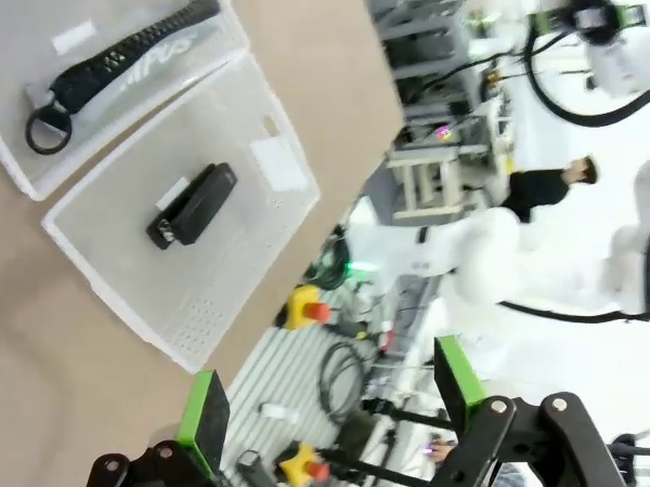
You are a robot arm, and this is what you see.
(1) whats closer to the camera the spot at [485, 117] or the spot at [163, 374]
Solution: The spot at [163, 374]
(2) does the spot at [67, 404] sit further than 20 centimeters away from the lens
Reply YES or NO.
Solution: YES
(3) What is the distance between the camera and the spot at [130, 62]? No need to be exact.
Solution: Approximately 30 centimeters
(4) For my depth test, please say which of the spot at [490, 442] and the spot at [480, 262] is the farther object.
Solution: The spot at [480, 262]
